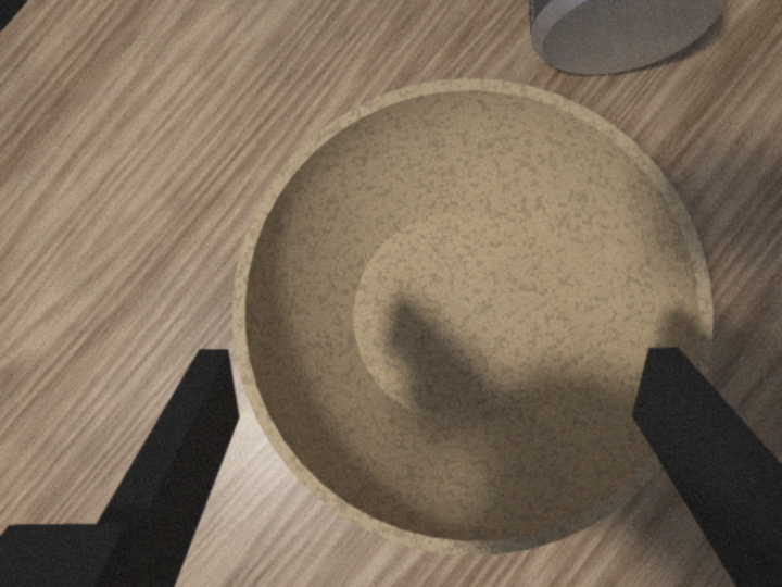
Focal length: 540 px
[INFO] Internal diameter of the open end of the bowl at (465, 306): 6in
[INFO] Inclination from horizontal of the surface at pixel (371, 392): 45 degrees
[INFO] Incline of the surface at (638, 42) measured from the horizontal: 90 degrees
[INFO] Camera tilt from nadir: 7 degrees
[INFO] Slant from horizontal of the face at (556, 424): 50 degrees
